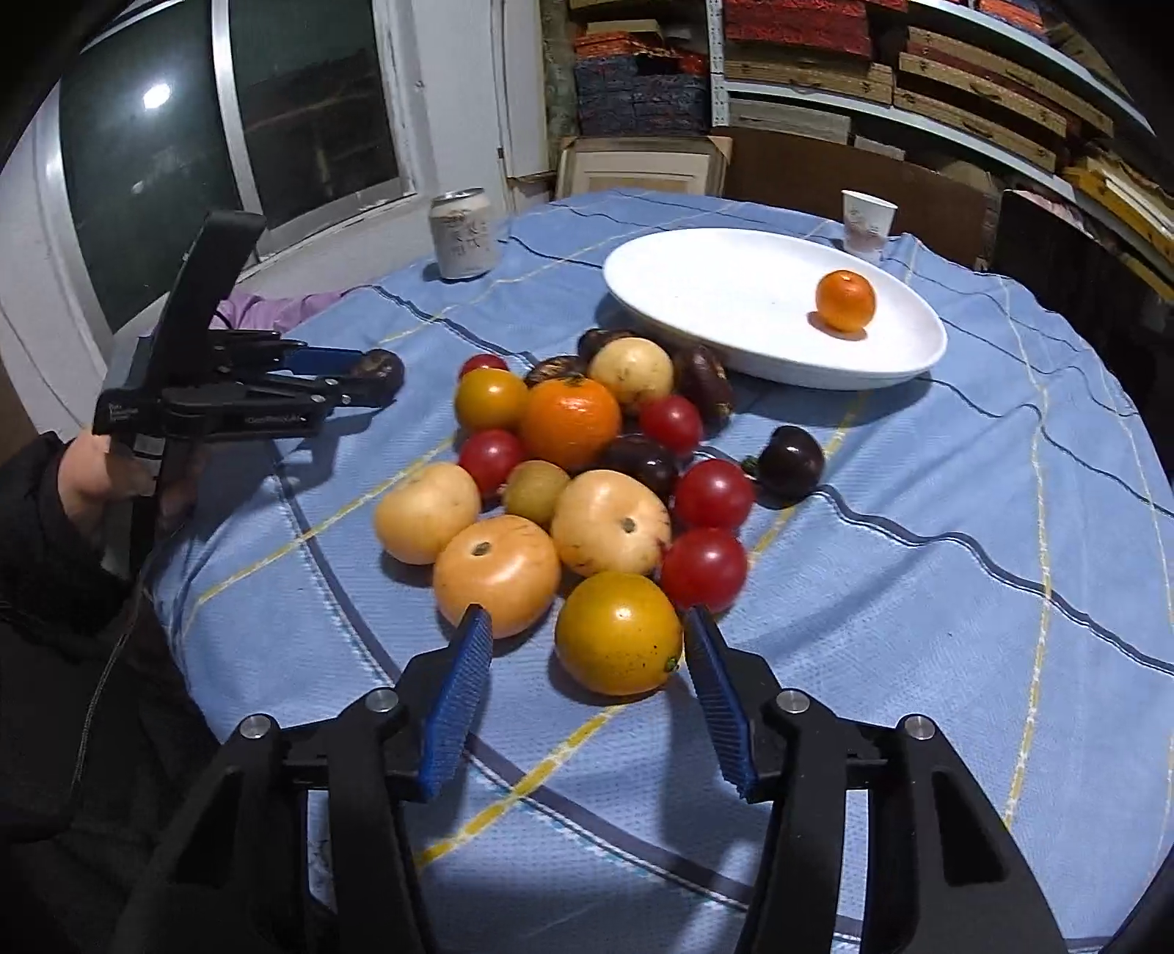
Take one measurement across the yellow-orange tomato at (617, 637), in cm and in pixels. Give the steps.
Real size: about 3.6 cm
Edges: (610, 696), (626, 572)
Apparent size = sqrt((626 - 610)^2 + (696 - 572)^2) = 125 px
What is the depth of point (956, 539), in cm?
15.1
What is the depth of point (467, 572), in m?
0.138
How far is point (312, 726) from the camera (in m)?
0.067
